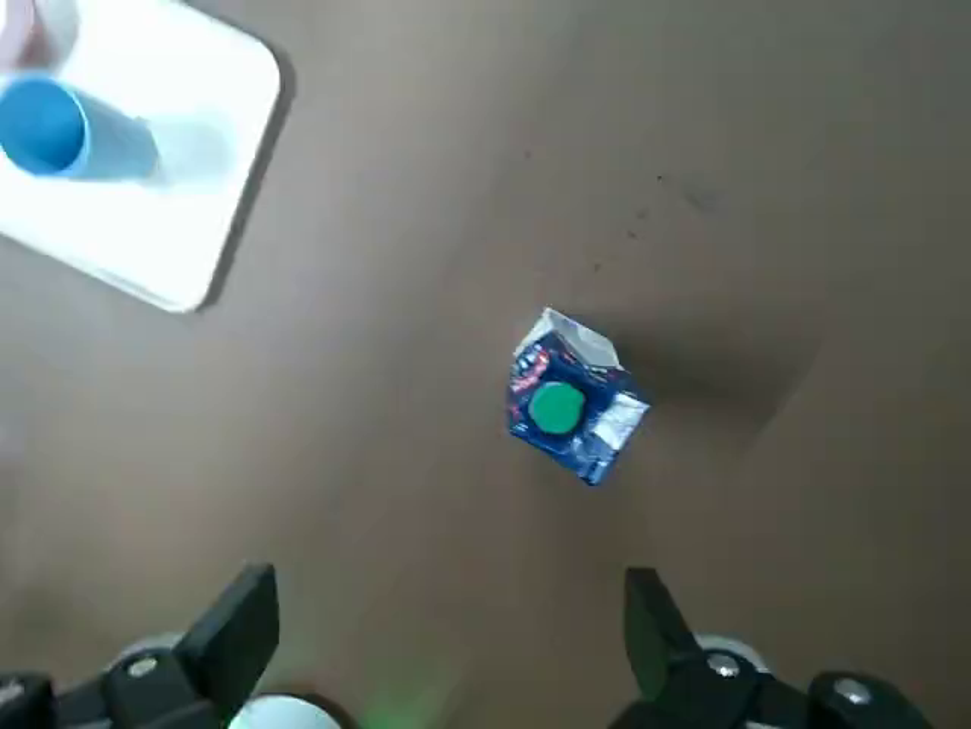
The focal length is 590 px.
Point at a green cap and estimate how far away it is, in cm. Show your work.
Location: (557, 401)
Opposite edges: (532, 396), (580, 420)
Apparent size = √((580 − 532)² + (420 − 396)²) = 54 px
Actual size ≈ 3.5 cm
Distance from the camera = focal length × actual size ÷ apparent size = 590 × 3.5 ÷ 54 = 38.2 cm
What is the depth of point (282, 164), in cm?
55.0
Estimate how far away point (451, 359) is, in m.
0.579
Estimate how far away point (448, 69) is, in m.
0.525
